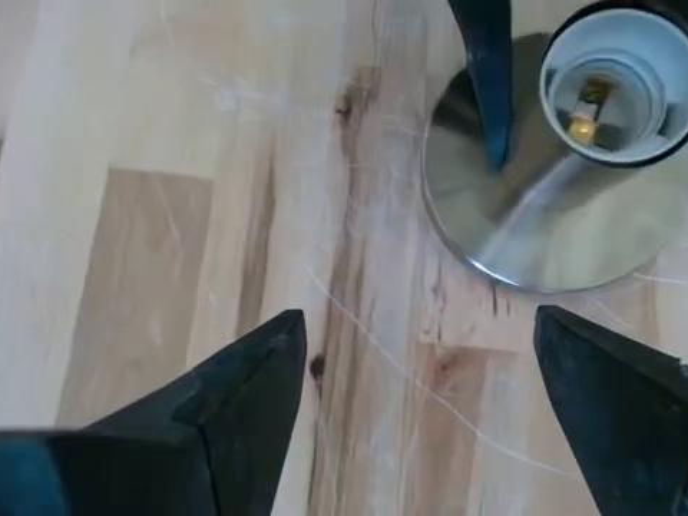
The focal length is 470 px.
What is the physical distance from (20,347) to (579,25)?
215mm

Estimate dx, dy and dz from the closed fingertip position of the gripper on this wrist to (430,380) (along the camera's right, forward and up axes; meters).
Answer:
(0.014, 0.069, -0.028)

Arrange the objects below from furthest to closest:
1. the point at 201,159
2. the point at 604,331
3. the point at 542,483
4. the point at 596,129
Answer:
the point at 201,159 > the point at 542,483 > the point at 596,129 > the point at 604,331

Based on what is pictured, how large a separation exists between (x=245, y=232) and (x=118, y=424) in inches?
5.19

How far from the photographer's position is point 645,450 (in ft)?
0.22

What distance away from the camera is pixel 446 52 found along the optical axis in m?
0.20

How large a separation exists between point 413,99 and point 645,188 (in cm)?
10.4

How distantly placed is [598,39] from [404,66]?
10.0 centimetres

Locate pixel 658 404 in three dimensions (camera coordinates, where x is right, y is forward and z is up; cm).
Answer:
(4.5, 6.3, -2.1)

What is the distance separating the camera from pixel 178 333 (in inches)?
7.25

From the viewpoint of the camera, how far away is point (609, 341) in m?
0.08

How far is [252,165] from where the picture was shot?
7.68 inches

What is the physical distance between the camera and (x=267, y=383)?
0.08 meters

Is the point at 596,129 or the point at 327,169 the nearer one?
the point at 596,129

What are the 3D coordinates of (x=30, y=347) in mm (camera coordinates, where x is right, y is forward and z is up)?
(-118, 186, -34)

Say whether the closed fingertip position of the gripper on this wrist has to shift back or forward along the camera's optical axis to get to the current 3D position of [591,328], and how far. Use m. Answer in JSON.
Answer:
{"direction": "back", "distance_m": 0.020}

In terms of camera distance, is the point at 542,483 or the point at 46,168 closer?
the point at 542,483

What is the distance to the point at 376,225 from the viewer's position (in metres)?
0.19

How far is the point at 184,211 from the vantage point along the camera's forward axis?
193mm

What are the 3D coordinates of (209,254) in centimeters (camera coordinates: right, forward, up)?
(-5.2, 18.9, 0.1)

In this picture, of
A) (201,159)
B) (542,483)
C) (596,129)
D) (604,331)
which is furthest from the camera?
(201,159)

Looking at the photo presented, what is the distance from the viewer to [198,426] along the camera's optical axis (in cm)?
6.1

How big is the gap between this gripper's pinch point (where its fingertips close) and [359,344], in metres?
0.07

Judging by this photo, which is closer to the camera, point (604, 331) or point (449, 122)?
point (604, 331)

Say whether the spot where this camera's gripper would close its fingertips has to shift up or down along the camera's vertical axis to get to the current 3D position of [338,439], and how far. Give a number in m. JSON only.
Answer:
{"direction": "down", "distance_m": 0.049}

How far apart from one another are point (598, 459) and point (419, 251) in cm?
11.4

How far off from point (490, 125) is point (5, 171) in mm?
191
